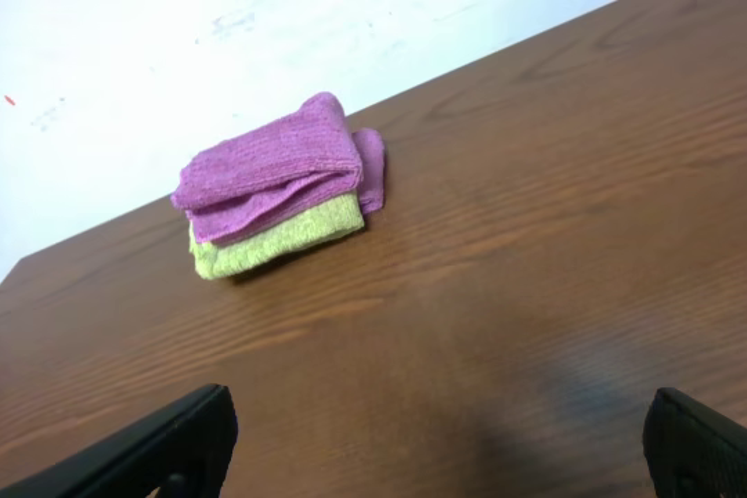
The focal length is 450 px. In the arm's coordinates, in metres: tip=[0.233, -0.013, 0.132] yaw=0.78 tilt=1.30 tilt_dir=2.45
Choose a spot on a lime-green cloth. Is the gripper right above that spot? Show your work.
Lime-green cloth: at (328, 220)
Where the gripper would land: below the image
Gap right in the image: about -0.131 m
Gap up in the image: about 0.243 m
Image right, in the arm's axes = (cos(yaw), sin(yaw)) = (cos(0.78), sin(0.78)) = (0.711, 0.703)
Image up, in the arm's axes = (-sin(yaw), cos(yaw)) = (-0.703, 0.711)
Move = gap right * image right + gap up * image up = -0.131 * (0.711, 0.703) + 0.243 * (-0.703, 0.711) = (-0.264, 0.081) m
Goal = tip + move = (0.233, -0.013) + (-0.264, 0.081) = (-0.031, 0.068) m
Length of the move = sqrt((-0.264)^2 + 0.081^2) = 0.276 m
Lined up (within 0.02 m)? 0.276 >= 0.02, so no
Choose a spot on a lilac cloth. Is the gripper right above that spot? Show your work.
Lilac cloth: at (285, 166)
Where the gripper would land: below the image
Gap right in the image: about -0.148 m
Gap up in the image: about 0.260 m
Image right, in the arm's axes = (cos(yaw), sin(yaw)) = (cos(0.78), sin(0.78)) = (0.711, 0.703)
Image up, in the arm's axes = (-sin(yaw), cos(yaw)) = (-0.703, 0.711)
Move = gap right * image right + gap up * image up = -0.148 * (0.711, 0.703) + 0.260 * (-0.703, 0.711) = (-0.288, 0.081) m
Goal = tip + move = (0.233, -0.013) + (-0.288, 0.081) = (-0.055, 0.068) m
Length of the move = sqrt((-0.288)^2 + 0.081^2) = 0.299 m
Lined up (within 0.02 m)? 0.299 >= 0.02, so no
